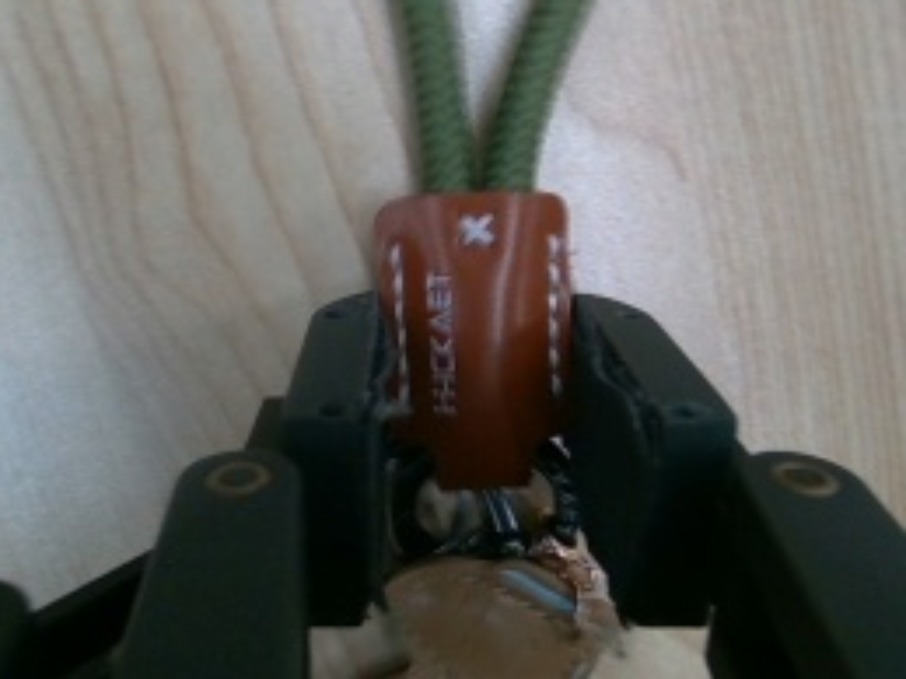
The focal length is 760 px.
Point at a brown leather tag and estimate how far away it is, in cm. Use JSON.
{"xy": [473, 264], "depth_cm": 8.3}
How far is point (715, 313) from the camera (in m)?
0.112
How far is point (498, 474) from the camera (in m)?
0.087
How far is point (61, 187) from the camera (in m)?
0.102
